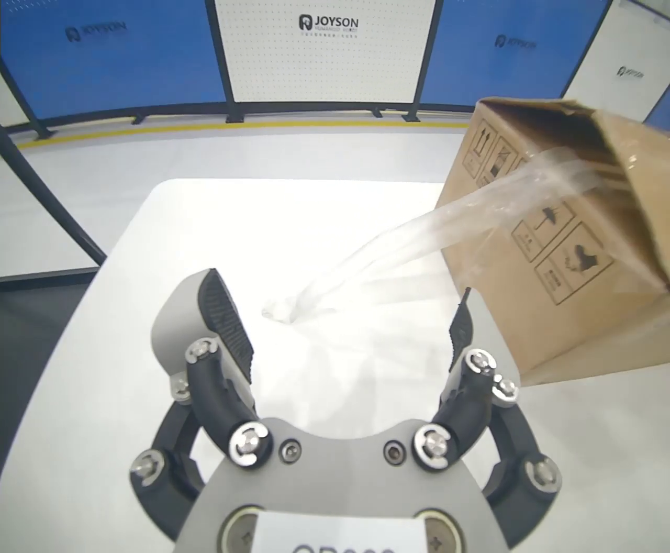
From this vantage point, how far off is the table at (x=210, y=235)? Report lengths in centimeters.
Maybe 33.0 centimeters.
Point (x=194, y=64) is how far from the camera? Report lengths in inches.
Close to 61.5 inches.
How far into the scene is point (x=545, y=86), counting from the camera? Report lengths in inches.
82.0 inches from the camera.
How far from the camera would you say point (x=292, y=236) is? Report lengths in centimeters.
About 33.9 centimeters.
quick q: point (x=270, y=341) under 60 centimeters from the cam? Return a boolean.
true
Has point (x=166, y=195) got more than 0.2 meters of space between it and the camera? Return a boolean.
true
